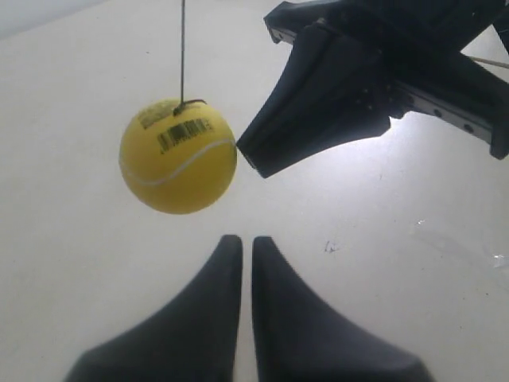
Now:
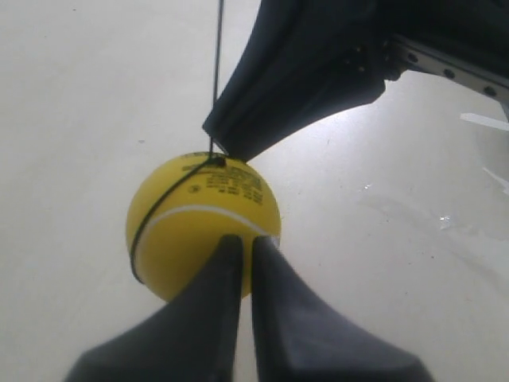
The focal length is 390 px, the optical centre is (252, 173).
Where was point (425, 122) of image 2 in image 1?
[477, 161]
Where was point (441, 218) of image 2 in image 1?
[495, 256]
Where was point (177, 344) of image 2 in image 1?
on the gripper
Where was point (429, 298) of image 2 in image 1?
[484, 334]
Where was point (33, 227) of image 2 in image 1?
[118, 246]
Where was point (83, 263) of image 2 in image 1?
[162, 281]
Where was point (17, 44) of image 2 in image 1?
[98, 82]
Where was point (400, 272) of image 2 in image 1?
[455, 307]
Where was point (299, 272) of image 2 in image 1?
[356, 301]
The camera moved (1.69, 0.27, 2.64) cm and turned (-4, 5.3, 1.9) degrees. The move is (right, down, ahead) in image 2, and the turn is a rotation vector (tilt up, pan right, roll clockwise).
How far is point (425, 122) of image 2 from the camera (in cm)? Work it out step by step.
In image 1: (477, 161)
Lens distortion: small
With the camera's turn undone = (477, 161) rotated by (4, -5.3, -1.9) degrees = (431, 128)
Parallax in x = 431 - 425 = 6 px, too small to triangulate
Depth by eye ≈ 38.9 cm
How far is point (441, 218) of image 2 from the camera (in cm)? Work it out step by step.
In image 1: (495, 256)
Lens distortion: small
With the camera's turn undone = (495, 256) rotated by (4, -5.3, -1.9) degrees = (447, 217)
Parallax in x = 447 - 441 = 6 px, too small to triangulate
Depth by eye ≈ 29.4 cm
